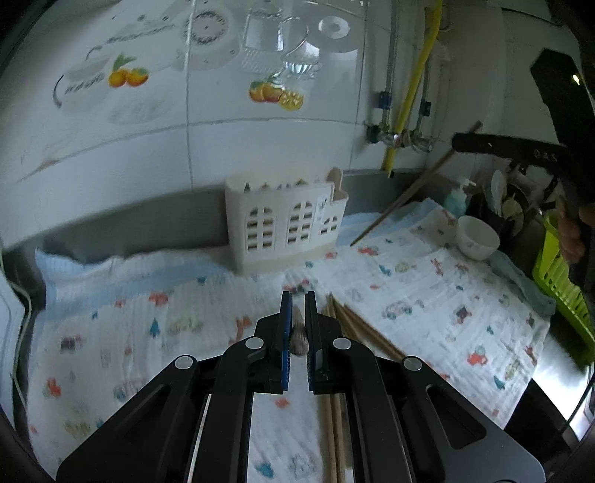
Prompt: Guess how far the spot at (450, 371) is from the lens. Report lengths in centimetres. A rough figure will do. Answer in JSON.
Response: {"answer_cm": 22}

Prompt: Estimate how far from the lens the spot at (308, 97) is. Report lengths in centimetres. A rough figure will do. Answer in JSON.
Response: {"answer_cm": 35}

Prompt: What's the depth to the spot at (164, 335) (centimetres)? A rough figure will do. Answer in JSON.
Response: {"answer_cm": 24}

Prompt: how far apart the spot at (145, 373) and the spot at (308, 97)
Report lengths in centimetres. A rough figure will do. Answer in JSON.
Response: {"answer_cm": 48}

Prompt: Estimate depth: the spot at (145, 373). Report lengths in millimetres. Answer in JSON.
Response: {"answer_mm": 188}

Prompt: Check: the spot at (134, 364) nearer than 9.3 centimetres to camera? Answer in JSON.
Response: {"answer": false}

